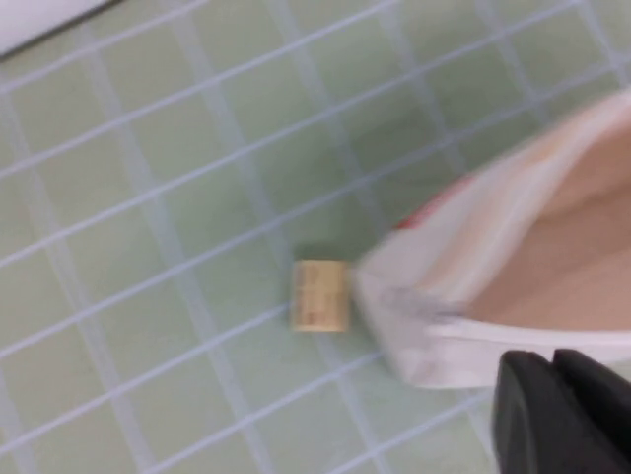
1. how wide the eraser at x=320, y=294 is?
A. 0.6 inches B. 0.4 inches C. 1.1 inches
C
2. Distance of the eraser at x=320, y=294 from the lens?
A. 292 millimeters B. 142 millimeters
A
